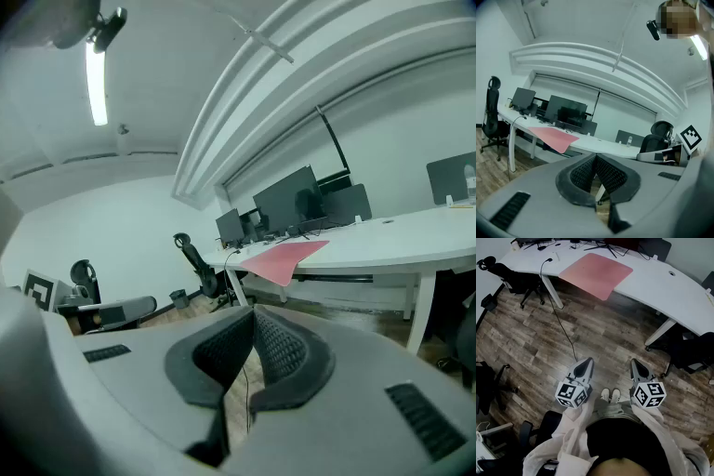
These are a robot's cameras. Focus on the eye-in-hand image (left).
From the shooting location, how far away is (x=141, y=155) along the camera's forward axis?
2.44 m

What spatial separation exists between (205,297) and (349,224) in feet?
8.02

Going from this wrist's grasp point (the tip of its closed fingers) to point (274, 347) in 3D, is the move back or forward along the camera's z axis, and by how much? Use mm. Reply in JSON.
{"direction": "back", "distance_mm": 40}

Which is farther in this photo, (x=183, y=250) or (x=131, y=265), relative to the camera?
(x=131, y=265)

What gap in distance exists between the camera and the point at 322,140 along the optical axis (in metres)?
0.93

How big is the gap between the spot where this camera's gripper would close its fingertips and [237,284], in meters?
1.14

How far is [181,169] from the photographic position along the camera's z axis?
181.8 cm

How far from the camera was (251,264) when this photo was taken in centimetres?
81.8

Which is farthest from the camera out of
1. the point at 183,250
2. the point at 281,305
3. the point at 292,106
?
the point at 183,250

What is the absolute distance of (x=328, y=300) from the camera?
3.747 feet

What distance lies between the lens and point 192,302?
7.783 ft

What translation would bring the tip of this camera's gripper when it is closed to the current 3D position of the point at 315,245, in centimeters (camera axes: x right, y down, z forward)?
(40.4, -0.7, 56.8)

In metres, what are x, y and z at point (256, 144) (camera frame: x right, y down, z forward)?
(0.175, -1.022, 1.351)

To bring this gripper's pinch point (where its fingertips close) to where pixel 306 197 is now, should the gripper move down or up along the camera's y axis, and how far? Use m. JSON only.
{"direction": "up", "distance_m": 0.318}

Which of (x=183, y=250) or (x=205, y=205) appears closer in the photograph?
(x=183, y=250)

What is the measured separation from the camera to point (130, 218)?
7.263ft

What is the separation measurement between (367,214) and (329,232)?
0.923 ft

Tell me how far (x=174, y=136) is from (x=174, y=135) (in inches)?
1.25

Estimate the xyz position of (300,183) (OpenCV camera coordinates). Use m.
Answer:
(0.408, -0.369, 0.829)

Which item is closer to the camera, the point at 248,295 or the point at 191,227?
the point at 248,295

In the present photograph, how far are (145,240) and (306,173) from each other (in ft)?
8.56

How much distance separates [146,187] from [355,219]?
10.421 ft

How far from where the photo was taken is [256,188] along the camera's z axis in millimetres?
1771

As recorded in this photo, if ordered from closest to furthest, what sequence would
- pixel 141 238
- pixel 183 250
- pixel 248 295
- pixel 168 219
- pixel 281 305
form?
pixel 281 305 < pixel 183 250 < pixel 248 295 < pixel 141 238 < pixel 168 219

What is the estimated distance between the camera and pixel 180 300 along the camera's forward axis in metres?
2.24

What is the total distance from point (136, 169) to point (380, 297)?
4.05 meters

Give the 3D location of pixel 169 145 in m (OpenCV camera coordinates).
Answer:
(-1.616, -2.083, 2.754)
